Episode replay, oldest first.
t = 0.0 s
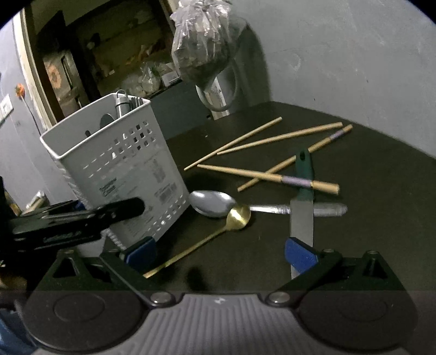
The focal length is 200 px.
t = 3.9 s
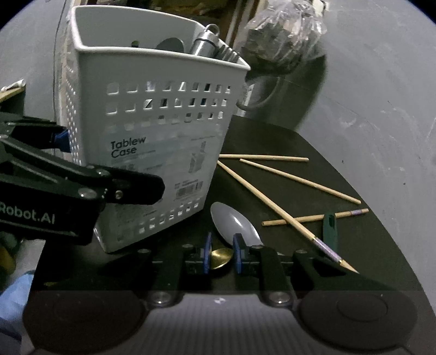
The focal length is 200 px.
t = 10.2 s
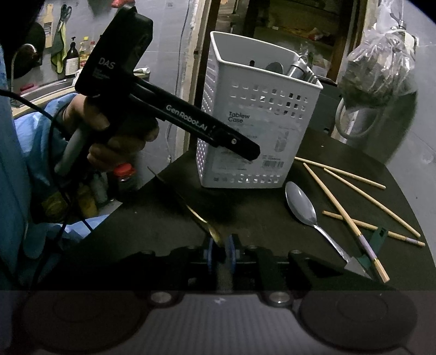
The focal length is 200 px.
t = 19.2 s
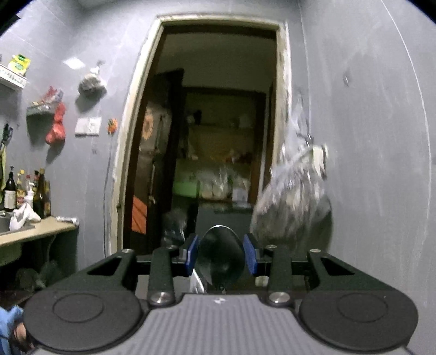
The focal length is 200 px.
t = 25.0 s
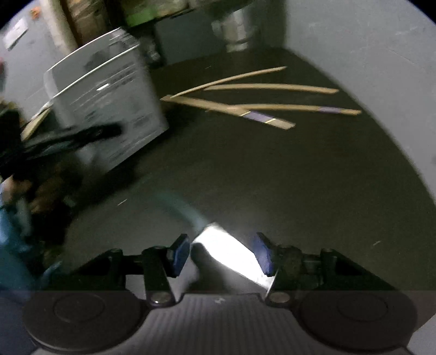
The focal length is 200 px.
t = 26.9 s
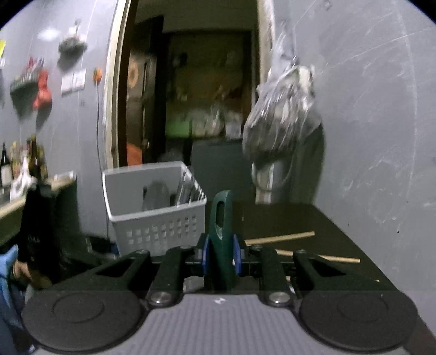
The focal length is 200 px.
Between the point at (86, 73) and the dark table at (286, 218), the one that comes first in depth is the dark table at (286, 218).
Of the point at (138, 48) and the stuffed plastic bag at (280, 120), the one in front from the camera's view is the stuffed plastic bag at (280, 120).
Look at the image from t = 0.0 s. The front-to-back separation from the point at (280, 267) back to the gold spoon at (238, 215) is 1.8 inches.
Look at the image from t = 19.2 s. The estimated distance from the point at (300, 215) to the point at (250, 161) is 62.9 inches.
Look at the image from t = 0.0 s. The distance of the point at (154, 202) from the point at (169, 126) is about 40.9 inches.
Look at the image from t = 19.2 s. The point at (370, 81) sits 13.9 inches from the camera.
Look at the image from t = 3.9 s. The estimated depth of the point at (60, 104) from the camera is 22.5 inches.
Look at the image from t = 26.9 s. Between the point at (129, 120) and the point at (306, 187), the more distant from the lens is the point at (129, 120).
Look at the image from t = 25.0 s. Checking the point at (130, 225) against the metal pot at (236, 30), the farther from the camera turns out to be the metal pot at (236, 30).
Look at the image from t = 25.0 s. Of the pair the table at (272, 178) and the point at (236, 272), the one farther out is the table at (272, 178).
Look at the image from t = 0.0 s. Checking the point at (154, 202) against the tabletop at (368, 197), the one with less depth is the tabletop at (368, 197).
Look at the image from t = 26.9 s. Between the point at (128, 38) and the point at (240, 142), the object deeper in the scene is the point at (240, 142).
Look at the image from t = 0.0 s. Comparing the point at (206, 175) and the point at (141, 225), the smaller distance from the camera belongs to the point at (141, 225).
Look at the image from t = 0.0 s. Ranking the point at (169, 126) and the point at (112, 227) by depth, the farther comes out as the point at (169, 126).
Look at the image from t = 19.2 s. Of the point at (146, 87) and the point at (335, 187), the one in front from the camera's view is the point at (335, 187).
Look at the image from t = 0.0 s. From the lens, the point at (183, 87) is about 41.9 inches away.
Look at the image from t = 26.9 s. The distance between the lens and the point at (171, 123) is 75.7 inches.
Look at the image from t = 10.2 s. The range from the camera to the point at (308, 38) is 53.7 inches.
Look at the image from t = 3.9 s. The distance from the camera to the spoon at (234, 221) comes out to 7.2 inches.
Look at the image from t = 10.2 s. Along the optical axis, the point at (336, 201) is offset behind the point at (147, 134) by 2.6 inches.
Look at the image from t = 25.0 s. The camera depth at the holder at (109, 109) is 8.4 inches.
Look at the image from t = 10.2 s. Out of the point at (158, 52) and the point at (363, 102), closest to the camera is the point at (363, 102).
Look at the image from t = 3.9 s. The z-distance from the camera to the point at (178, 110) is 4.3 inches.
